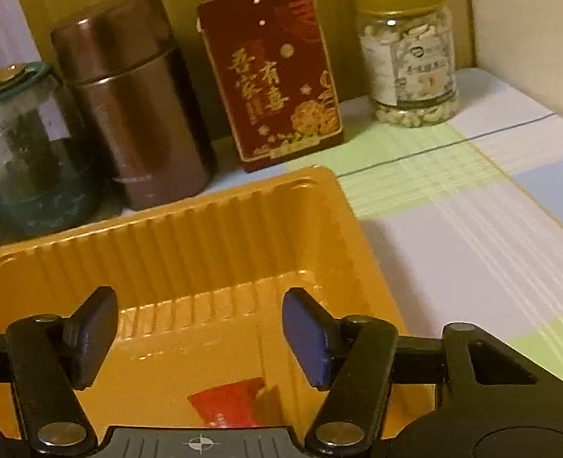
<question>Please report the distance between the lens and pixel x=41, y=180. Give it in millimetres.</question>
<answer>Seen from the camera, pixel x=41, y=180 lies at a depth of 397 mm.</answer>
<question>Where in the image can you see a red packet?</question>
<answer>x=225, y=402</answer>
